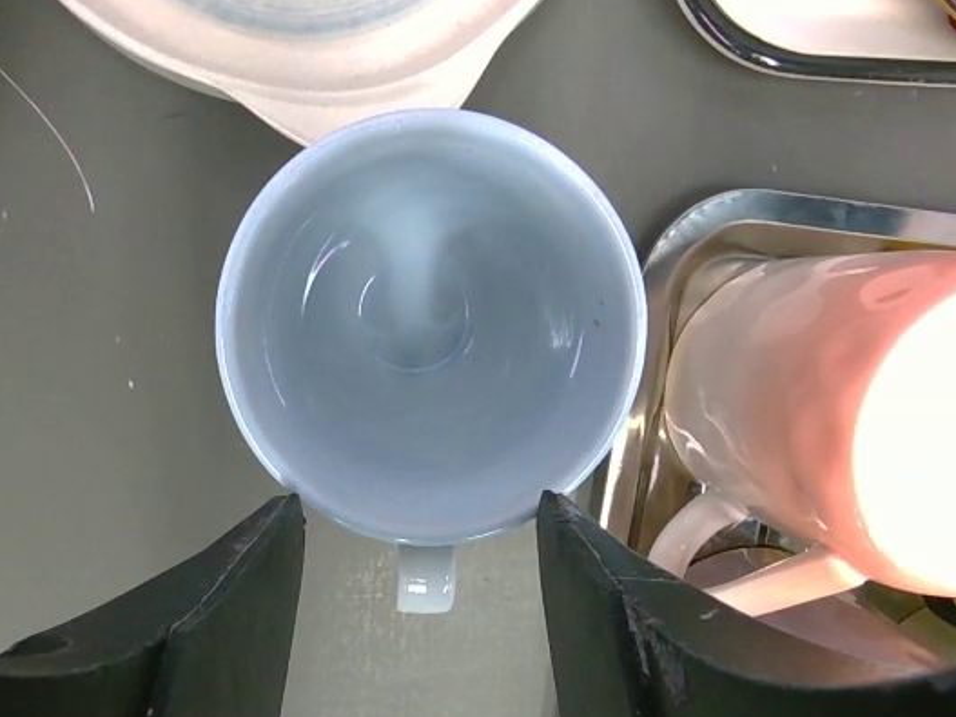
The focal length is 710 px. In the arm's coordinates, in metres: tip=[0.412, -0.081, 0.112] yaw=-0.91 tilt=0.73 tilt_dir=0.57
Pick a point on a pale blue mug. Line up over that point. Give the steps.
Pale blue mug: at (432, 331)
Spot straight below the gripper: (416, 504)
Gap right in the image ≈ 0.008 m
Gap up in the image ≈ 0.037 m
Image right, in the arm's axes = (cos(yaw), sin(yaw)) = (cos(-0.91), sin(-0.91)) = (0.614, -0.790)
Image up, in the arm's axes = (-sin(yaw), cos(yaw)) = (0.790, 0.614)
Move = gap right × image right + gap up × image up = 0.008 × (0.614, -0.790) + 0.037 × (0.790, 0.614) = (0.034, 0.016) m
New position = tip + move = (0.412, -0.081) + (0.034, 0.016) = (0.446, -0.065) m
Distance to move = √(0.034² + 0.016²) = 0.038 m
Already lined up (within 0.02 m)? 0.038 ≥ 0.02, so no
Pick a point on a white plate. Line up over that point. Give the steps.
White plate: at (351, 68)
Spot straight below the gripper: (416, 504)
Gap right in the image ≈ -0.015 m
Gap up in the image ≈ 0.111 m
Image right, in the arm's axes = (cos(yaw), sin(yaw)) = (cos(-0.91), sin(-0.91)) = (0.614, -0.790)
Image up, in the arm's axes = (-sin(yaw), cos(yaw)) = (0.790, 0.614)
Move = gap right × image right + gap up × image up = -0.015 × (0.614, -0.790) + 0.111 × (0.790, 0.614) = (0.078, 0.080) m
New position = tip + move = (0.412, -0.081) + (0.078, 0.080) = (0.490, -0.001) m
Distance to move = √(0.078² + 0.080²) = 0.112 m
Already lined up (within 0.02 m)? 0.112 ≥ 0.02, so no
